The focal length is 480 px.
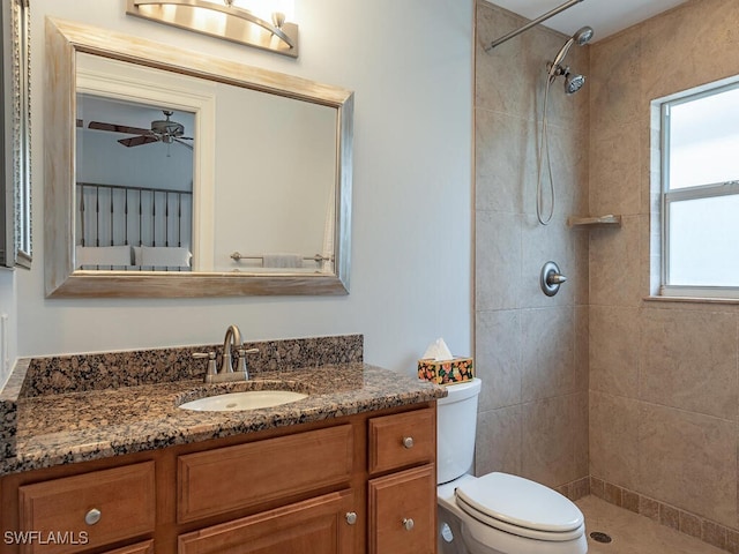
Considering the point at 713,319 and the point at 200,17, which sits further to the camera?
the point at 713,319

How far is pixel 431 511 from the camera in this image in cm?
147

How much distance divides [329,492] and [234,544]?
0.26 metres

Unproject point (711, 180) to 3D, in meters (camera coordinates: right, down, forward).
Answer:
(1.67, -0.47, 2.32)

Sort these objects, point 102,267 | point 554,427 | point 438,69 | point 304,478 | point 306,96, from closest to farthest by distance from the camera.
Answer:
point 304,478, point 102,267, point 306,96, point 438,69, point 554,427

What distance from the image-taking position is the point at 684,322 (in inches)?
91.3

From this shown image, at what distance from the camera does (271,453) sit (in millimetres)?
1167

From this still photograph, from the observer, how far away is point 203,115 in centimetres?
161

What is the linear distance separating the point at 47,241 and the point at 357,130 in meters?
1.14

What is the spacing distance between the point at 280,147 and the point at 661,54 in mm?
2012

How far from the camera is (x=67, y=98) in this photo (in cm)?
139

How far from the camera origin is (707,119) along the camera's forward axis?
2348 millimetres

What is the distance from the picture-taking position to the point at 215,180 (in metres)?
1.63

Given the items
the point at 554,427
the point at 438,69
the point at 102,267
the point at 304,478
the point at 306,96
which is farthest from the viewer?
the point at 554,427

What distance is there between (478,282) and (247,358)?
1.15 meters

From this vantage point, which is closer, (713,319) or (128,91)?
(128,91)

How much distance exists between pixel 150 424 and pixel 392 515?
0.72 meters

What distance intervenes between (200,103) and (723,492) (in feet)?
9.01

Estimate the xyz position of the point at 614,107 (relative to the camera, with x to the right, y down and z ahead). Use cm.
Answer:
(135, -93, 261)

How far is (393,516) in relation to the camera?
137 cm

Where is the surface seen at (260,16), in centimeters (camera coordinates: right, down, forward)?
(-38, -92, 167)

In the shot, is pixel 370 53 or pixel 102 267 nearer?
pixel 102 267

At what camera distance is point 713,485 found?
2.21 m
